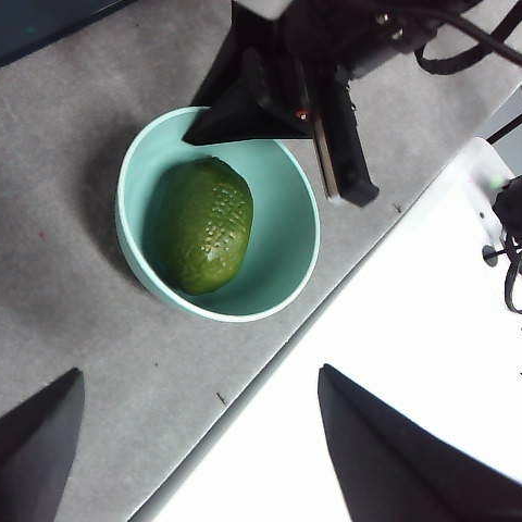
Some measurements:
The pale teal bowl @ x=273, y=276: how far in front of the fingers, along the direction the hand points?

0.161 metres

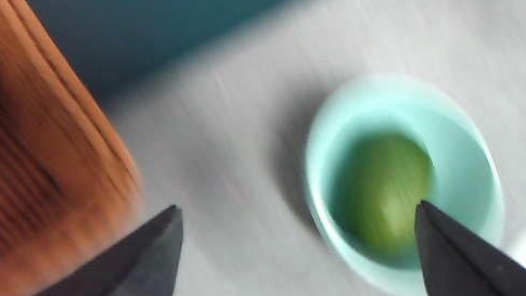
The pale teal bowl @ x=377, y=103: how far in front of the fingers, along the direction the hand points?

0.192 metres

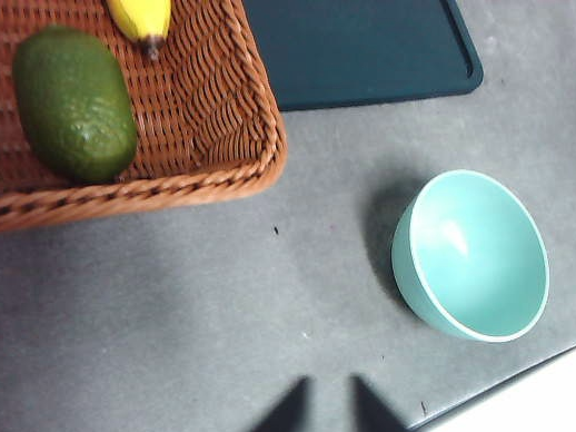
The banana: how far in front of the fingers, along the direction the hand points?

0.213 metres

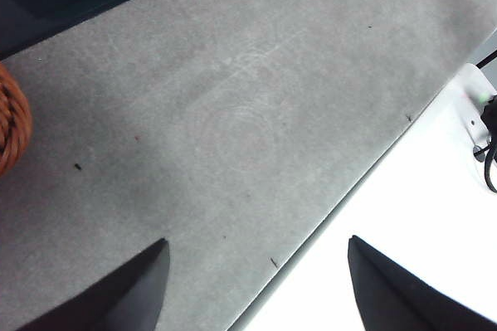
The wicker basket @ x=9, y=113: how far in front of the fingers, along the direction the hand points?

0.076 metres

